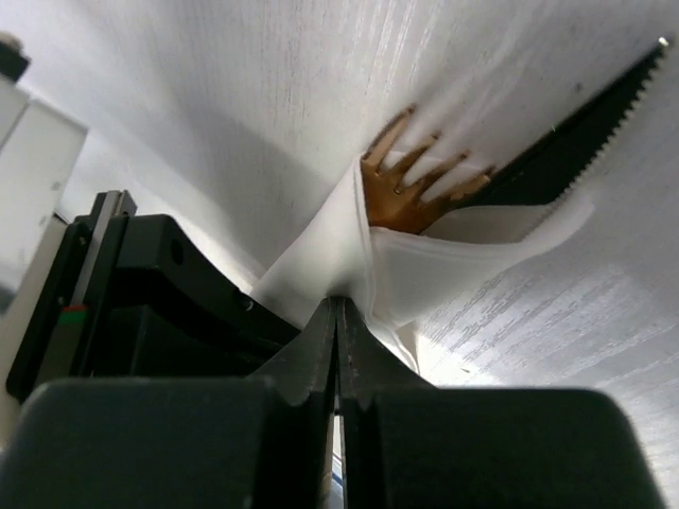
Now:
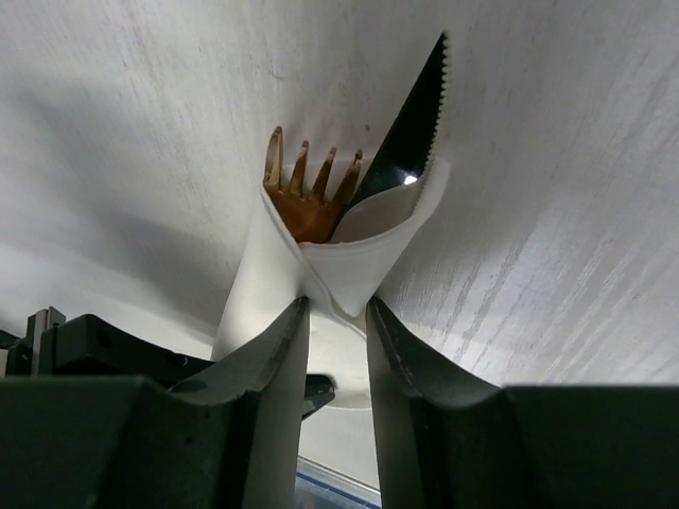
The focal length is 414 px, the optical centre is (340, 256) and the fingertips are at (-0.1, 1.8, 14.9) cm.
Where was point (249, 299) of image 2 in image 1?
[303, 262]
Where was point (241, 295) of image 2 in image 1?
[298, 254]
